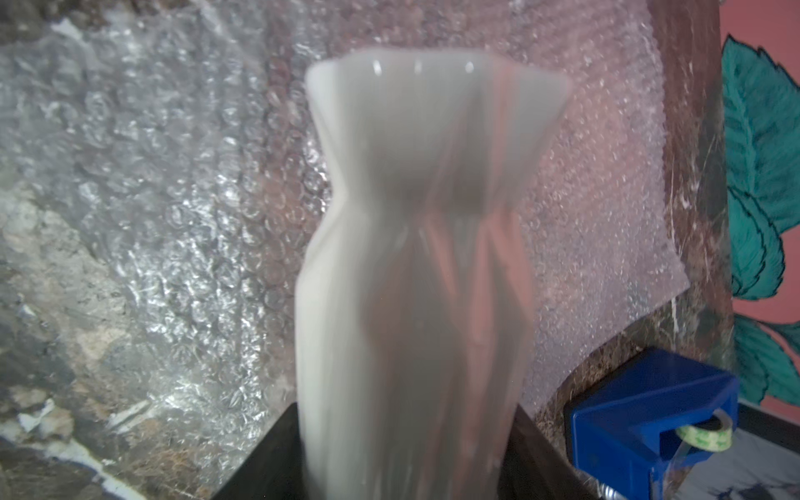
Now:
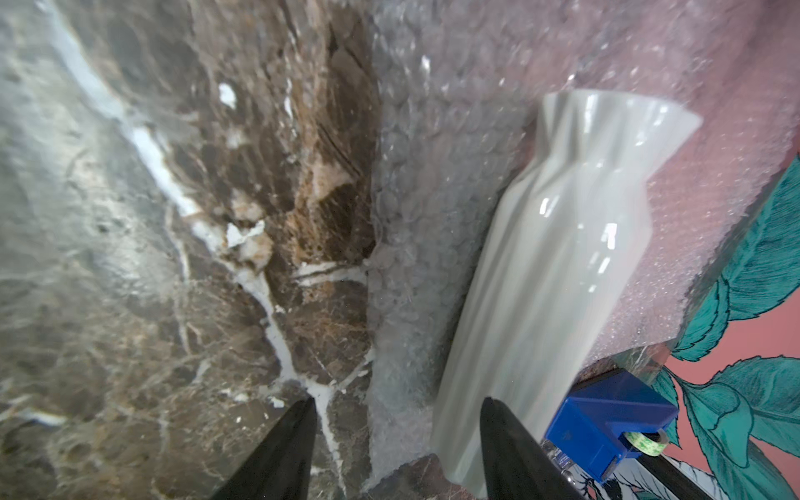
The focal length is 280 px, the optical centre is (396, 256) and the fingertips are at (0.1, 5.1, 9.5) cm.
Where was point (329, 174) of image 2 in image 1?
[96, 338]
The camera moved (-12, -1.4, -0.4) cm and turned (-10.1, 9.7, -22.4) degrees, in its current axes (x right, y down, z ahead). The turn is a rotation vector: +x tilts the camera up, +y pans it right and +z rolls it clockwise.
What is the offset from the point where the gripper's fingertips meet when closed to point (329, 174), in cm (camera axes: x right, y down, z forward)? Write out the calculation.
In image 1: (96, 338)
Lens distortion: small
With the camera's turn undone = (96, 338) rotated by (10.1, -9.7, 22.4) degrees = (-31, 142)
Parallax in x = -31 − 329 = -360 px
Pixels from centre = -31 − 396 = -427 px
Depth = (focal length × move right − pixels from centre × move ahead) ÷ parallax = (280 × (-12) − (-427) × (-0.4)) ÷ (-360) = (-3360 − 170.8) ÷ (-360) = -3530.8 ÷ (-360) = 9.8 cm
Right of the camera ≈ -2.3 cm
Down from the camera ≈ -2.7 cm
From the fingertips = (right, down, depth) − fingertips = (-2.3, -2.7, 9.8) − (0.1, 5.1, 9.5) = (-2.4, -7.8, 0.3) cm
Between the fingers? no
